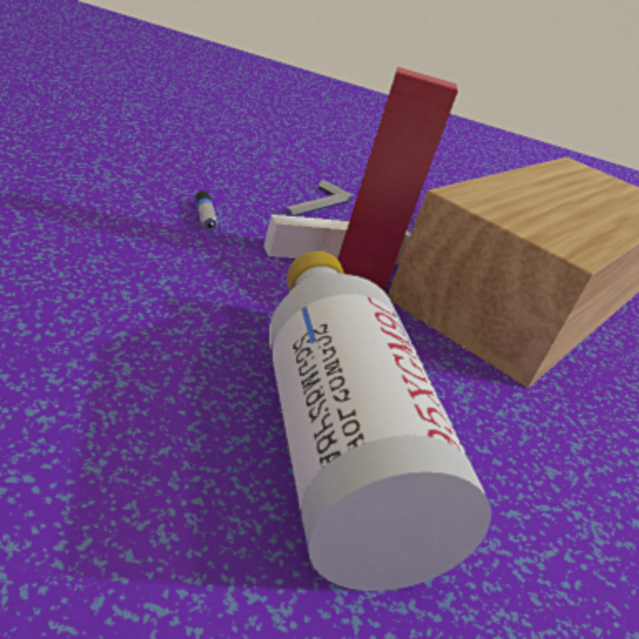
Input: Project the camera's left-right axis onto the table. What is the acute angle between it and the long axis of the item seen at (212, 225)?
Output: 75°
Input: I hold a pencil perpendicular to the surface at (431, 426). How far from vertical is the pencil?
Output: 15°
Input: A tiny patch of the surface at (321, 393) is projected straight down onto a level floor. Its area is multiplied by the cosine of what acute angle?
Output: 51°
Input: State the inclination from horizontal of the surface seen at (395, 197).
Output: 90°
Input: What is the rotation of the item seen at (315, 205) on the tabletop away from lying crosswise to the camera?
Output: 52°
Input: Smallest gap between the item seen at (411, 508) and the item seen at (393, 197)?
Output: 60 mm
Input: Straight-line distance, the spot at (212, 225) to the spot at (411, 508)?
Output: 264 mm
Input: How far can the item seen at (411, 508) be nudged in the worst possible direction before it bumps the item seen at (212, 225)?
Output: 101 mm
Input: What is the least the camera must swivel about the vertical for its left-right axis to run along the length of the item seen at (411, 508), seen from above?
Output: 80°
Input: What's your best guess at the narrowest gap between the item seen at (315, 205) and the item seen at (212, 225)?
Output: 56 mm
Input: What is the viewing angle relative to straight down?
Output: 59°
